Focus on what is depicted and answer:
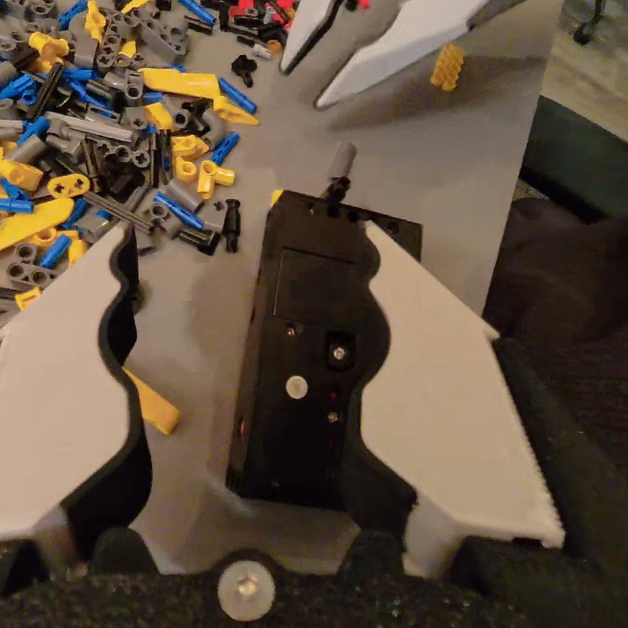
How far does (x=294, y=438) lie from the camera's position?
0.526 feet

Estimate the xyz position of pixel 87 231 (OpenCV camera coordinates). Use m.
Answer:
(-0.088, -0.032, 0.177)

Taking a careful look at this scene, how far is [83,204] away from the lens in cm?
18.3

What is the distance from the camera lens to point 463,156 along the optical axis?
0.28 metres

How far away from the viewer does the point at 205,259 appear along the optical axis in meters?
0.20

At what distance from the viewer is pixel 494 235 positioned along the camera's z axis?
0.880ft

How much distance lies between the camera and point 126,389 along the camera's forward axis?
7.8 centimetres

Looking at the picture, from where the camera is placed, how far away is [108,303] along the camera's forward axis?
0.10 meters

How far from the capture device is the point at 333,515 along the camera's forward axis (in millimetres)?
186

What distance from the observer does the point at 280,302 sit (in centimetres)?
16.8

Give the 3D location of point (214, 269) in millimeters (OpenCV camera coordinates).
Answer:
(-43, -20, 201)

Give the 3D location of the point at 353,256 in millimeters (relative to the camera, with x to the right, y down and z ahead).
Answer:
(13, -22, 181)
